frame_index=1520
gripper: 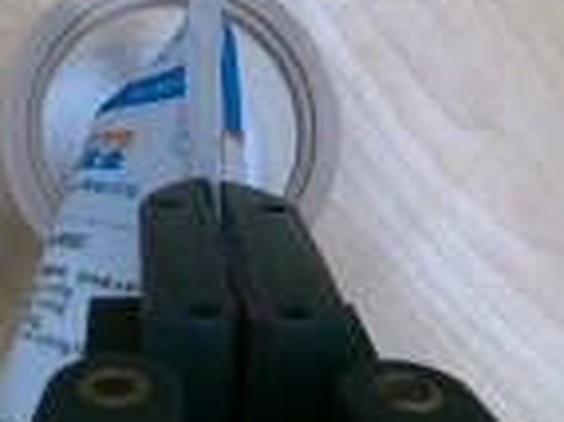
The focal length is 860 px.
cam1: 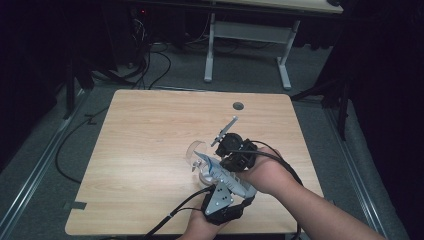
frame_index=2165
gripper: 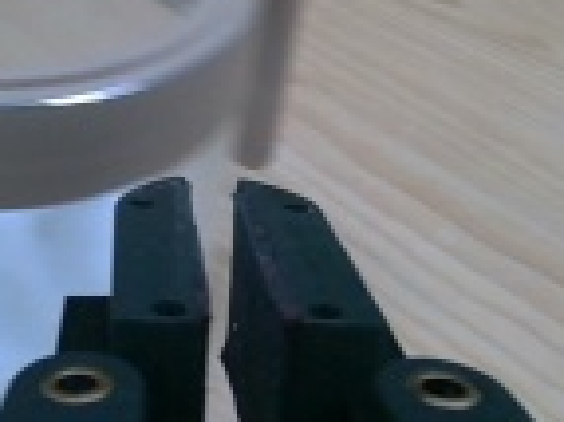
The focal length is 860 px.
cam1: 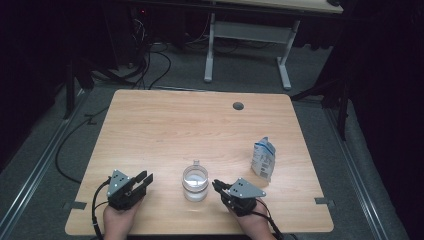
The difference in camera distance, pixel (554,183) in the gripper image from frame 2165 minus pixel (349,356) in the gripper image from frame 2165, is 7.4 inches.
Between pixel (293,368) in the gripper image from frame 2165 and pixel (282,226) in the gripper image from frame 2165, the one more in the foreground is pixel (293,368) in the gripper image from frame 2165.
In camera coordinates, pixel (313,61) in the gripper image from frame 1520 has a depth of 8.1 inches.
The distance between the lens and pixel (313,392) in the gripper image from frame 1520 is 3.3 inches.
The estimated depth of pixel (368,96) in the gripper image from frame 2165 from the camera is 11.1 inches.
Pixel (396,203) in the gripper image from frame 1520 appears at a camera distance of 12.1 inches.
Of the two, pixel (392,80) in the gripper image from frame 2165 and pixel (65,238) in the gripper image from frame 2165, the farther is pixel (392,80) in the gripper image from frame 2165.
